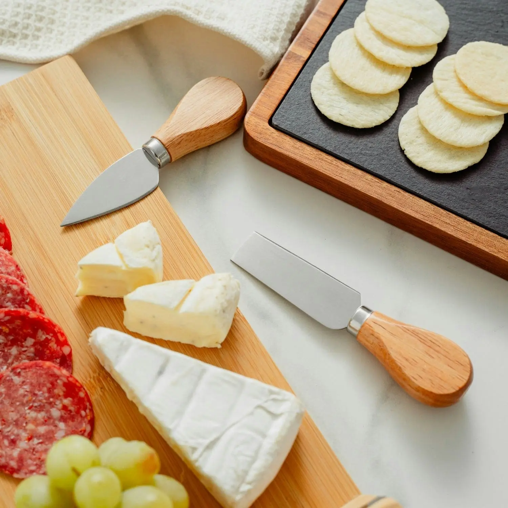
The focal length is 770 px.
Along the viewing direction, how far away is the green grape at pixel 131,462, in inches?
I'd estimate 12.1 inches.
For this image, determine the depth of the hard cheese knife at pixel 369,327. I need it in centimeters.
That's 37.4 centimeters.
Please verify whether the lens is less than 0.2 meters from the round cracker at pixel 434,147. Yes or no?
no
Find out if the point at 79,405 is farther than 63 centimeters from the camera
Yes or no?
no
